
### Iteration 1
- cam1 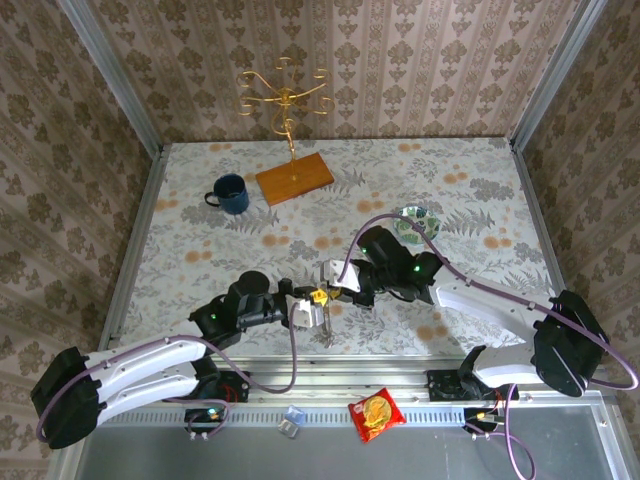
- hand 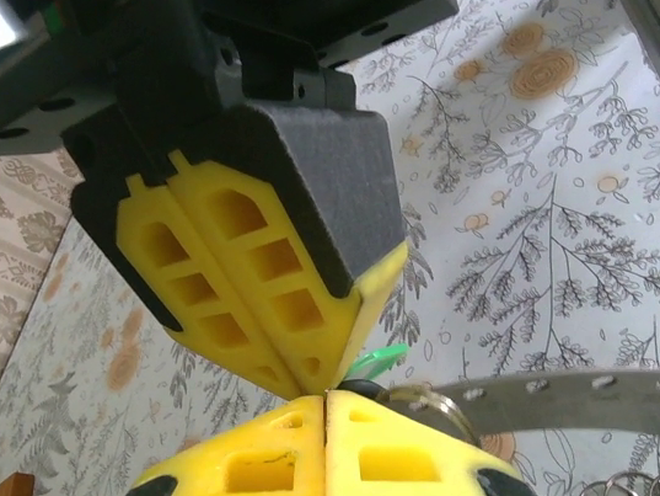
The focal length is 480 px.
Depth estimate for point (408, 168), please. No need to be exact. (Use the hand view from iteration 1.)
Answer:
Relative to the camera, point (408, 168) sits at a depth of 327 millimetres.

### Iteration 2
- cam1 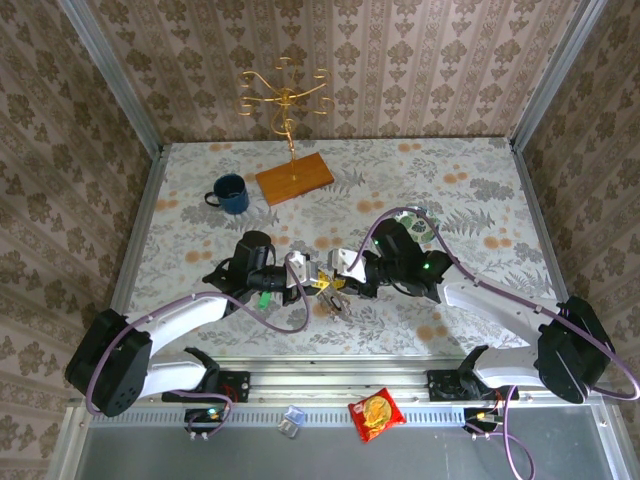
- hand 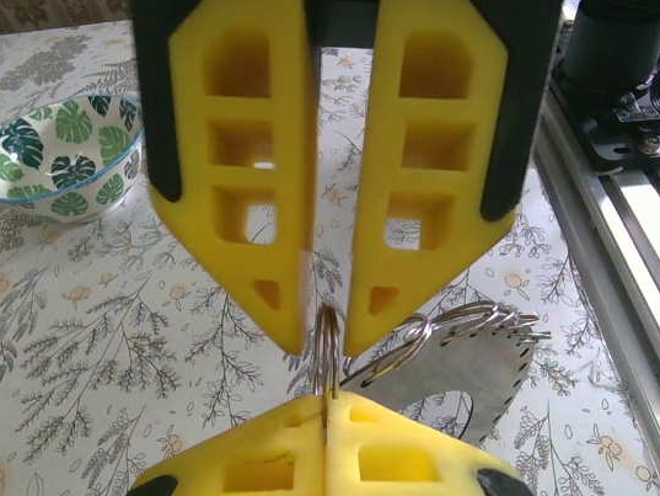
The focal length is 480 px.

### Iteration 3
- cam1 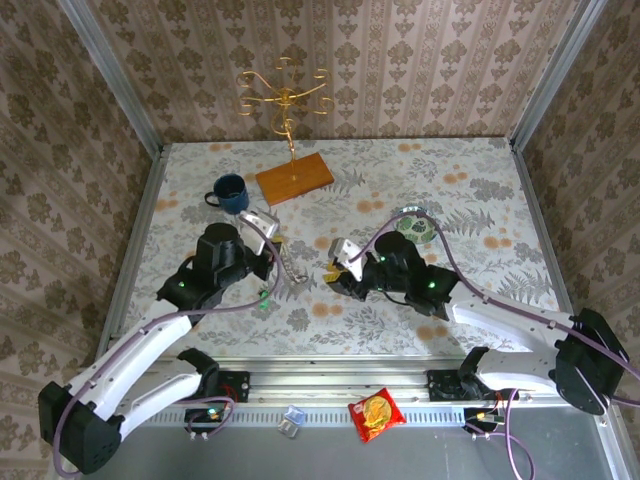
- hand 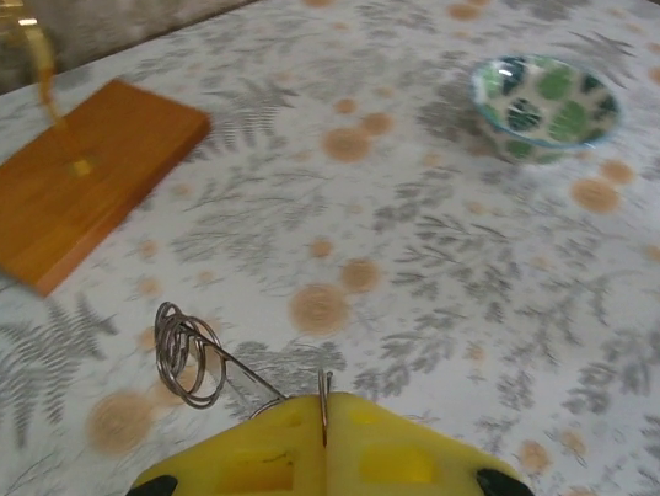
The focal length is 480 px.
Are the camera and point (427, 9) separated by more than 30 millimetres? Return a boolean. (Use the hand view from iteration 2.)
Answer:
true
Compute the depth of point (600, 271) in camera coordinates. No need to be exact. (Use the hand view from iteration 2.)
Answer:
Looking through the camera, point (600, 271) is about 280 millimetres away.
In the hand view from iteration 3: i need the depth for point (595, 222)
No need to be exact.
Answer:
The camera depth at point (595, 222) is 396 millimetres.
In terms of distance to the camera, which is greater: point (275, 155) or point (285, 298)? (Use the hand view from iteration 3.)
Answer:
Of point (275, 155) and point (285, 298), the one sitting further away is point (275, 155).
